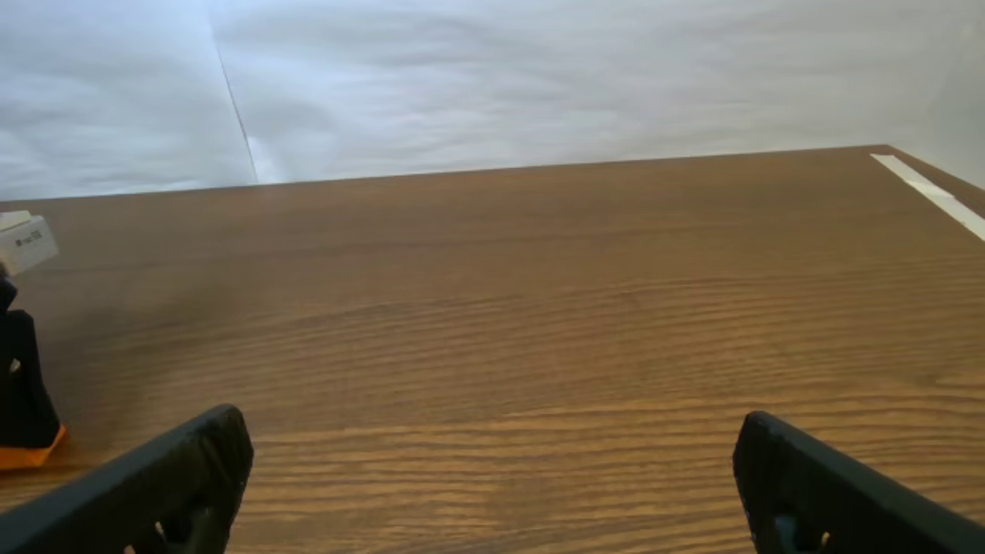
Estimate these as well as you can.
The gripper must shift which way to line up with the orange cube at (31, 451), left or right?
Left
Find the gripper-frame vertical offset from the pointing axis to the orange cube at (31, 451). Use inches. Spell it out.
Down six inches
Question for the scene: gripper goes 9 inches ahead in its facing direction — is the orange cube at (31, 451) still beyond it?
No
